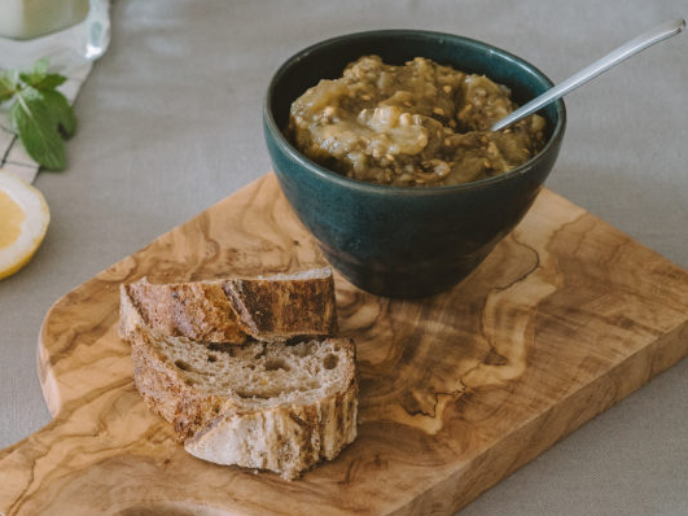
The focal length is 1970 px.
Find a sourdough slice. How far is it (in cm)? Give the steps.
Position in the image: (252, 398)
Opposite edges: (136, 377), (354, 415)
Apparent span = sqrt((354 - 136)**2 + (415 - 377)**2) = 221 px
Physical span ~ 6.3 cm
Distance = focal length * physical span / apparent span = 1970 * 6.3 / 221 = 56.2 cm
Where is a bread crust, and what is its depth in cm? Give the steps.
Position in the image: (235, 309)
Opposite edges: (121, 311), (336, 306)
Apparent span = sqrt((336 - 121)**2 + (311 - 306)**2) = 215 px
Physical span ~ 6.4 cm
Distance = focal length * physical span / apparent span = 1970 * 6.4 / 215 = 58.6 cm
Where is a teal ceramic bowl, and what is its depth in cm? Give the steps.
Position in the image: (404, 215)
Opposite edges: (270, 88), (503, 234)
Apparent span = sqrt((503 - 270)**2 + (234 - 88)**2) = 275 px
Physical span ~ 8.2 cm
Distance = focal length * physical span / apparent span = 1970 * 8.2 / 275 = 58.7 cm
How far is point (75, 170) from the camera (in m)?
0.70
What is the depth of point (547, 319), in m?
0.61
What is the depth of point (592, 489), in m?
0.57
